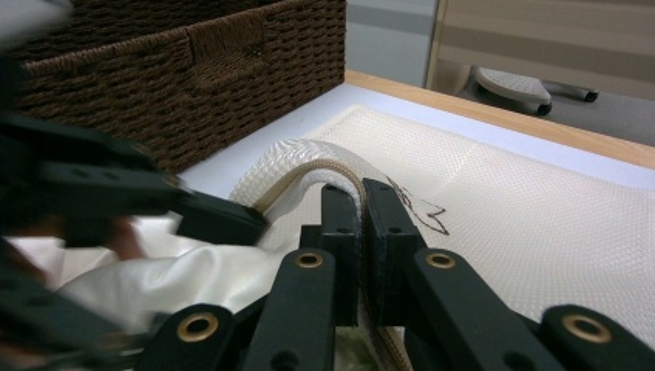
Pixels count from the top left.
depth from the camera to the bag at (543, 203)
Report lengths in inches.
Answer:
10.4
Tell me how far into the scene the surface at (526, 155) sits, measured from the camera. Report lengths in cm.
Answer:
32.0
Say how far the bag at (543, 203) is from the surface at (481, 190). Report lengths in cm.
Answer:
4.6
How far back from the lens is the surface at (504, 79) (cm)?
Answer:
167.4
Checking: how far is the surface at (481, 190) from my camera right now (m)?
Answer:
0.277
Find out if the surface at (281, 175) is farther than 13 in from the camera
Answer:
No.
